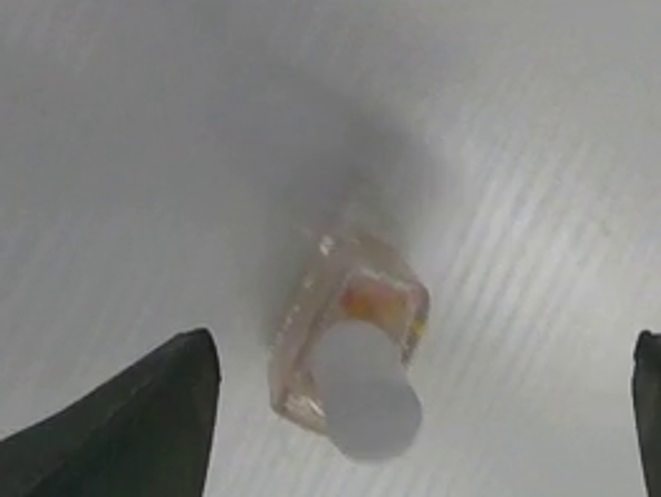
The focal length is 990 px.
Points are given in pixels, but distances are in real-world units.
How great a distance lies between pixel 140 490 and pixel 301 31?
4.77 inches

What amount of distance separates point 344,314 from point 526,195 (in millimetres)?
50

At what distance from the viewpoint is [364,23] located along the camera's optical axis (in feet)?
0.69

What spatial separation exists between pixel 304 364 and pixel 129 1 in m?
0.08

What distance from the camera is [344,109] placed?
214 mm

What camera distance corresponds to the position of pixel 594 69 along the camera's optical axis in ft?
0.71

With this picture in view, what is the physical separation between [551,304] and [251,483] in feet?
0.26

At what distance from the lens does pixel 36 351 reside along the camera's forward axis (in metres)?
0.22

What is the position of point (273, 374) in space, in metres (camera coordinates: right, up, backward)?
(-0.012, -0.028, -0.221)

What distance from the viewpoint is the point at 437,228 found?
221 mm

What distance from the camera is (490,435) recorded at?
0.23 m

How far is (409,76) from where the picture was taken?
0.21 meters

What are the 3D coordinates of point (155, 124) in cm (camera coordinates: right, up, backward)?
(-3.6, 2.6, -21.2)

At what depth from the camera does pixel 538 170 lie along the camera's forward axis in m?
0.22

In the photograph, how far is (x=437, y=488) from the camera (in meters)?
0.23

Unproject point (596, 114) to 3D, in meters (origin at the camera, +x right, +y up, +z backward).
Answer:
(0.060, 0.030, -0.218)

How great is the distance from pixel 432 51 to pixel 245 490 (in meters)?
0.11

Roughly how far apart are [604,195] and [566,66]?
31mm
